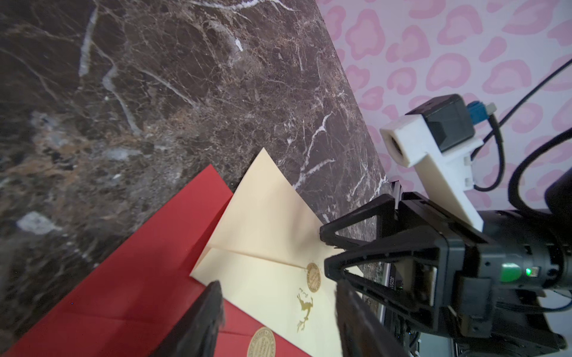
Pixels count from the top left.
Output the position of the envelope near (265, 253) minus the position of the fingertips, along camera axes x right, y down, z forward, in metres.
(-0.011, 0.005, 0.062)
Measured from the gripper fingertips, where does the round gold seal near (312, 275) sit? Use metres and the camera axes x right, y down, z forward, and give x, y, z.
(0.032, 0.039, 0.099)
